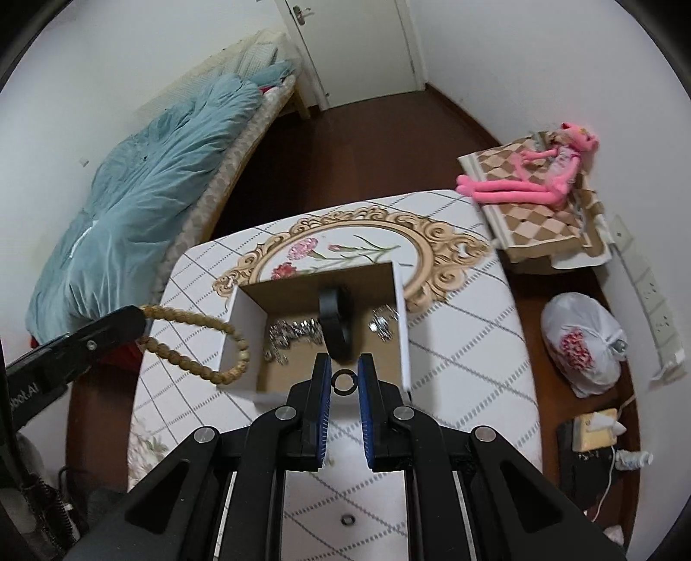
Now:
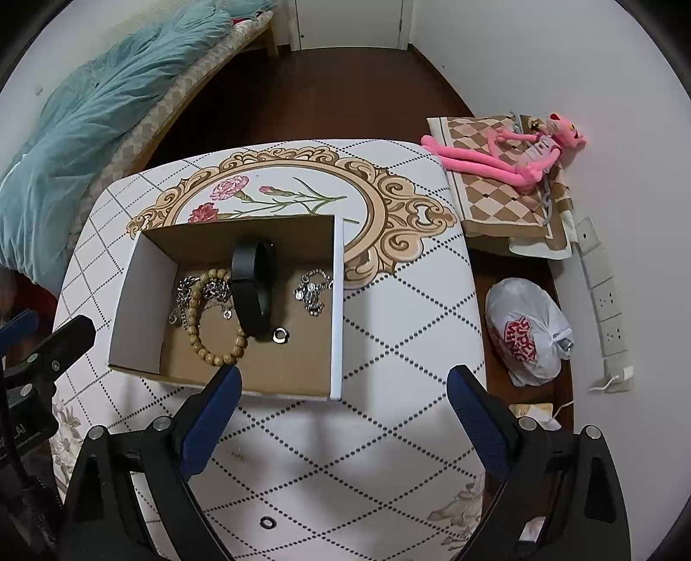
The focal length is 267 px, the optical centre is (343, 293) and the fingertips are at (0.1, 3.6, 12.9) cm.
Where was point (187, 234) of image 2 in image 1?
[276, 287]
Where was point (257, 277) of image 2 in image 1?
[341, 314]
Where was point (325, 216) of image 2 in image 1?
[385, 263]
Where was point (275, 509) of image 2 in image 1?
[356, 506]
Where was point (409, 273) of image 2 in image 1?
[457, 299]
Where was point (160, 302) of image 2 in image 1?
[256, 343]
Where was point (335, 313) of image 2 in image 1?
[402, 335]
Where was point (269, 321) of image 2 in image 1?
[351, 349]
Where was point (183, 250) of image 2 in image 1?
[272, 301]
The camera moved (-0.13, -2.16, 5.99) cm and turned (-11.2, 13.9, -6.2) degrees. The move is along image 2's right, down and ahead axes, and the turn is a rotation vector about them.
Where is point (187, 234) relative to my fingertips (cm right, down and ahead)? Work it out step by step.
Match in image 1: (276, 287)
Lens distortion: too large to triangulate
Estimated depth ≈ 19.0 cm
Right of the camera ≈ -12.9 cm
Down from the camera ≈ -4.9 cm
From the fingertips = (right, down, depth) - fingertips = (-12.9, -4.9, 19.0) - (0.1, 3.6, 12.9) = (-13.0, -8.5, 6.1) cm
Between the fingers? no
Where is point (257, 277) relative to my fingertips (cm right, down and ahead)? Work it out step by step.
Match in image 1: (341, 314)
Lens distortion: small
Without the rotation = (341, 314) rotated by (11.2, -13.9, 6.2) degrees = (275, 257)
Disparity in y = 257 - 277 = -20 px
Pixels from centre = 257 - 293 = -36 px
Depth = (focal length × move down - pixels from centre × move ahead) / disparity = (267 × (-2.16) - (-36) × 5.99) / (-20) = (-576.72 - (-215.64)) / (-20) = -361.08 / (-20) = 18.1 cm
Right of the camera ≈ -6.1 cm
Down from the camera ≈ -1.1 cm
From the fingertips = (right, down, depth) - fingertips = (-6.1, -1.1, 18.1) - (0.1, 3.6, 12.9) = (-6.2, -4.7, 5.2) cm
Between the fingers? no
